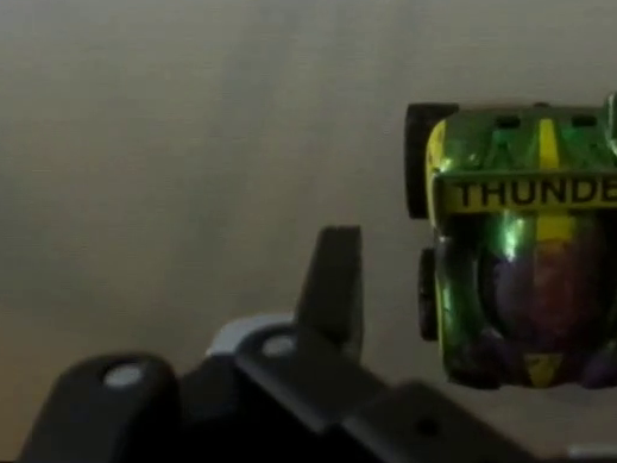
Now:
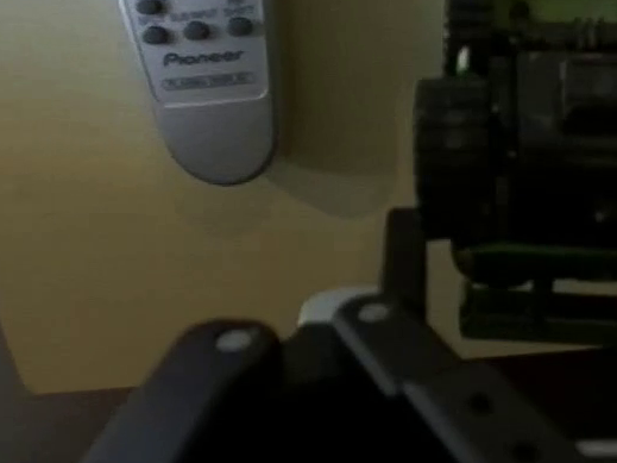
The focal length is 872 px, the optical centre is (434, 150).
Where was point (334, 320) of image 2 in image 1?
on the gripper
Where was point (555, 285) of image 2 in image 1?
moved
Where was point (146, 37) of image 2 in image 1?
out of view
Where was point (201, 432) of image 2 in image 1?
on the gripper
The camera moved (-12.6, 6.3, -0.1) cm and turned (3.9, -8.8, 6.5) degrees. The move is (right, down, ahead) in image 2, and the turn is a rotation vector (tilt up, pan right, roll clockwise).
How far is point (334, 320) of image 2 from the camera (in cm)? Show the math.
Same point in image 1: it moves with the camera, so can't triangulate
Depth by eye ≈ 12.2 cm
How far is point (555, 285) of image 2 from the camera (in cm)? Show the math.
Same point in image 1: it moved, so can't triangulate
Depth by eye ≈ 16.8 cm
